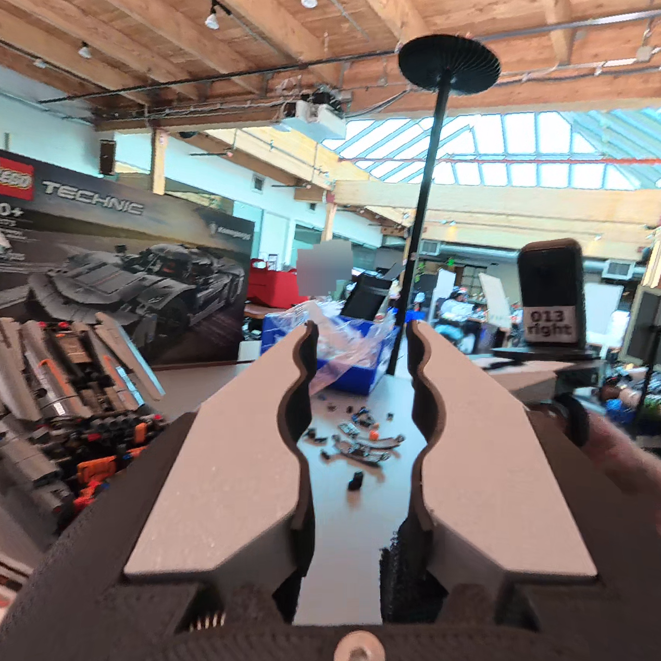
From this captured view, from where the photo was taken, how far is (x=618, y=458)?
0.941ft

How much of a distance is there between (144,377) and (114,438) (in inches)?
2.76

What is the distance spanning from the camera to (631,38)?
3.540 meters

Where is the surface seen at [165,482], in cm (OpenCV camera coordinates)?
(-2.9, 2.8, 7.7)

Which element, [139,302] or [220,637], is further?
[139,302]

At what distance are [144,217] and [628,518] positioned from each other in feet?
2.256

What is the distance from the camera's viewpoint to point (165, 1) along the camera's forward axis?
473.5cm

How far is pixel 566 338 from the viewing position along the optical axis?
311 millimetres

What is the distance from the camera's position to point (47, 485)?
0.261 metres

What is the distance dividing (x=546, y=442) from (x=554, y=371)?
0.167 m

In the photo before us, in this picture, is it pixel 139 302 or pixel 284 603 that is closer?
pixel 284 603

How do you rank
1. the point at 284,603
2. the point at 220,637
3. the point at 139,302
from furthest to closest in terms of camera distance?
1. the point at 139,302
2. the point at 284,603
3. the point at 220,637

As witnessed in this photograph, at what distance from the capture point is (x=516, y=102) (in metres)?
4.102

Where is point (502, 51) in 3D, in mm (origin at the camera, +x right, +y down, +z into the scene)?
(1667, -2611, 4155)

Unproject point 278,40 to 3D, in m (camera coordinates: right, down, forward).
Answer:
(-0.460, -2.755, 4.422)

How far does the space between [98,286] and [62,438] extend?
1.199ft

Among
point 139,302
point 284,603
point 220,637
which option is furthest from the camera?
point 139,302

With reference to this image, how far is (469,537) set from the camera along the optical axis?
0.062 meters

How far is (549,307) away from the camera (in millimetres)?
312

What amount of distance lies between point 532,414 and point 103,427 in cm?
30.4

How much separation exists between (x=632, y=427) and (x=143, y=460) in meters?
2.085

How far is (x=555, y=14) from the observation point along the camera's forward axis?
3224 millimetres
